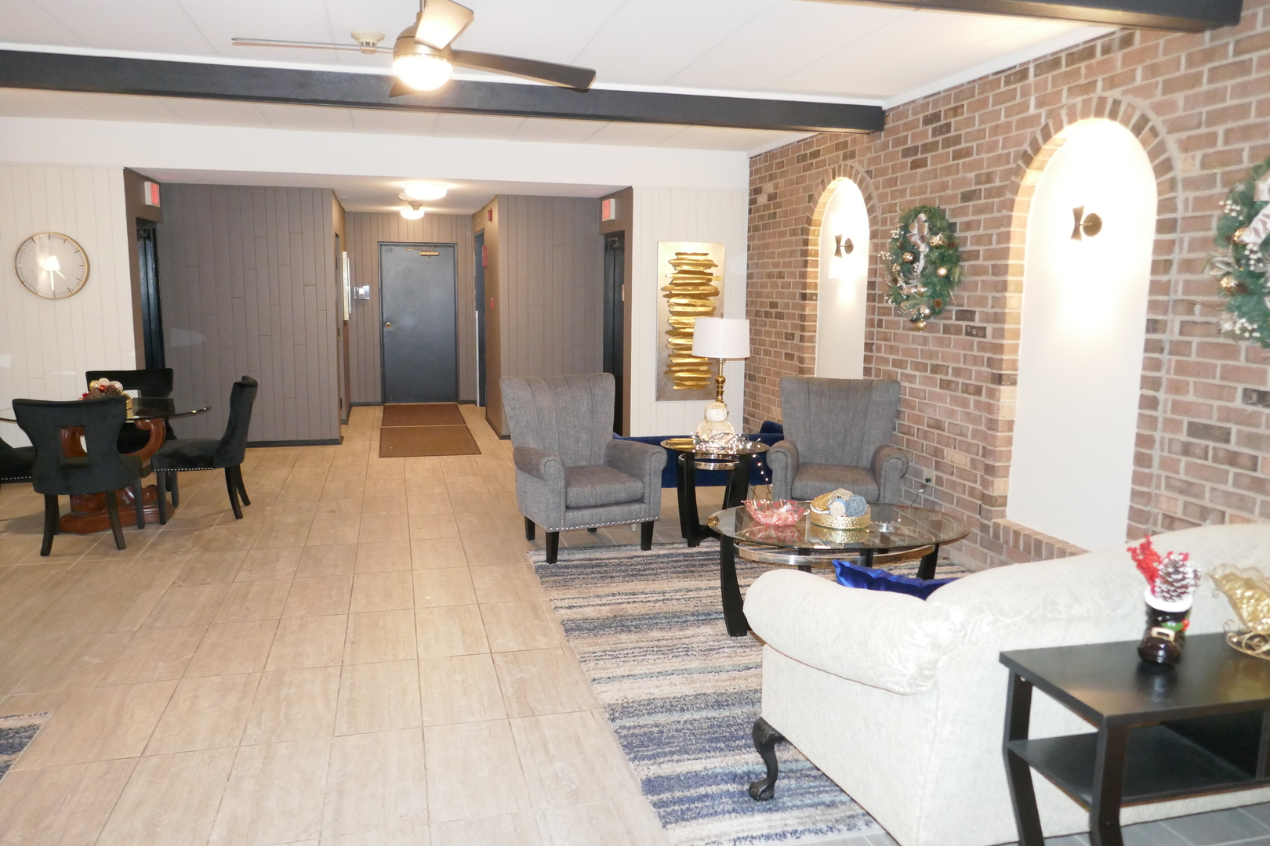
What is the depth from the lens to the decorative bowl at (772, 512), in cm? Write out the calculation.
Edge pixels: (746, 510), (809, 510)
Real span across the line of sight ≈ 30.3 cm
Span in the image = 809 - 746 = 63 px
Focal length ≈ 880 px
Depth = focal length * real span / span in the image = 880 * 30.3 / 63 = 423.2 cm
